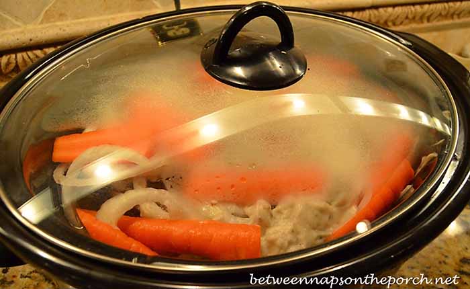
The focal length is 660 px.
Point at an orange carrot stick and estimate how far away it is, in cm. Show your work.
Location: (126, 132)
Edge pixels: (54, 149), (188, 118)
Span in the image = sqrt((188 - 54)**2 + (149 - 118)**2) = 138 px
Real span ~ 9.4 cm
Distance from the camera = focal length * real span / span in the image = 660 * 9.4 / 138 = 45.0 cm
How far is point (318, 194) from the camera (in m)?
0.43
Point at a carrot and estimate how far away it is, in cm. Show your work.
Location: (252, 184)
Edge pixels: (184, 188), (323, 180)
Span in the image = sqrt((323 - 184)**2 + (188 - 180)**2) = 139 px
Real span ~ 9.1 cm
Distance from the camera = focal length * real span / span in the image = 660 * 9.1 / 139 = 43.2 cm
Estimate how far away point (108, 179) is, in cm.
42.4
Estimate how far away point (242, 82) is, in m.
0.46
